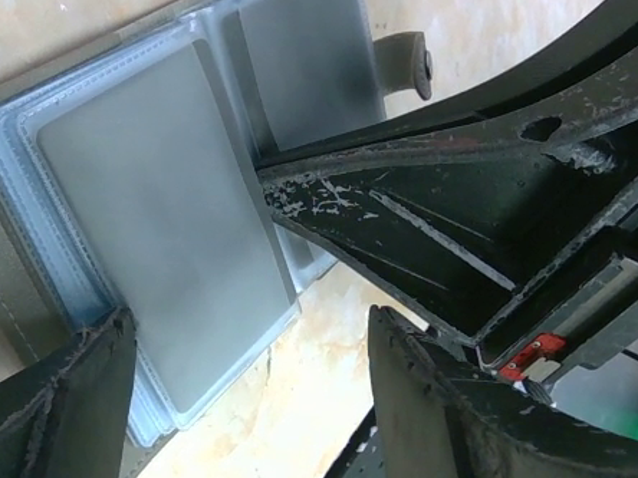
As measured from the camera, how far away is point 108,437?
4.45 inches

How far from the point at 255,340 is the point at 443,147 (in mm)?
78

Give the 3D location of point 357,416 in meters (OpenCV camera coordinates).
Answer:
(0.015, 0.074, 0.262)

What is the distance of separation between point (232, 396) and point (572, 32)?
145 mm

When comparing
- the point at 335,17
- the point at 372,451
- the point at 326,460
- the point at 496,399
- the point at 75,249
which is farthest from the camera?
the point at 372,451

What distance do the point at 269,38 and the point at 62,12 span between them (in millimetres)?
62

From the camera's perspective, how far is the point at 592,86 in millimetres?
154

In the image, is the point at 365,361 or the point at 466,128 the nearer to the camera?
the point at 466,128

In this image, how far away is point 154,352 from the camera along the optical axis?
0.517ft

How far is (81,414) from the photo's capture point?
3.75 inches

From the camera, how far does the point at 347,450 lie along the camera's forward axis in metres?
0.258

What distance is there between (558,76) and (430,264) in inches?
2.37

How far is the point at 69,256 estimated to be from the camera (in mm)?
136

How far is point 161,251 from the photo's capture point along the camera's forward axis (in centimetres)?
15.5

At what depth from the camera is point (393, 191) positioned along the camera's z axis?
0.573 ft

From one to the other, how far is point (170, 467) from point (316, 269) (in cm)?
8.0

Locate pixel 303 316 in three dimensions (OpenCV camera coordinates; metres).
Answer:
(-0.006, 0.028, 0.225)

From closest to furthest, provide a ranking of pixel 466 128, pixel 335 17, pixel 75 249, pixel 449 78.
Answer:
pixel 75 249, pixel 466 128, pixel 335 17, pixel 449 78

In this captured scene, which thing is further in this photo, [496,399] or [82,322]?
[82,322]

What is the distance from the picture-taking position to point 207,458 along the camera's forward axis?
0.191 metres

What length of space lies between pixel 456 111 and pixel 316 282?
3.27 inches

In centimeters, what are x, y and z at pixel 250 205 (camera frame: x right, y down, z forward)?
(-2.0, -1.0, 17.9)
